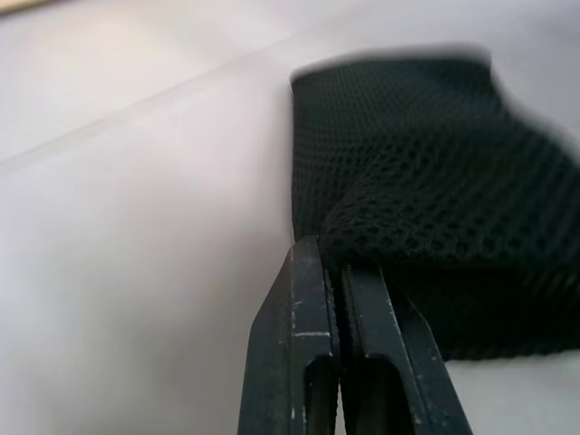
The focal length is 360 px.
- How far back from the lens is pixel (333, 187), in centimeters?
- 11.6 centimeters
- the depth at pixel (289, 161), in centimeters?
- 15.9 centimeters
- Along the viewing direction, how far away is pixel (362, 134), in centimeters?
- 12.8 centimeters
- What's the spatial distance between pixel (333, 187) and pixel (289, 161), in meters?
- 0.048 meters
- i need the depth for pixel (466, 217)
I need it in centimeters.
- 8.2 centimeters
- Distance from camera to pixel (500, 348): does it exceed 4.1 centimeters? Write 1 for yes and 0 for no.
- 1
